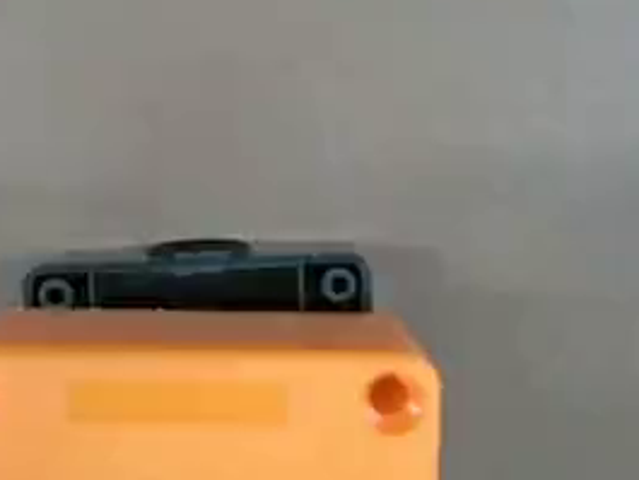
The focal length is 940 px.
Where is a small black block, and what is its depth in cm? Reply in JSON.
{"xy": [196, 283], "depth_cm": 18.7}
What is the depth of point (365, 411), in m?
0.125
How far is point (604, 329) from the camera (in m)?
0.218
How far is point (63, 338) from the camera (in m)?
0.133
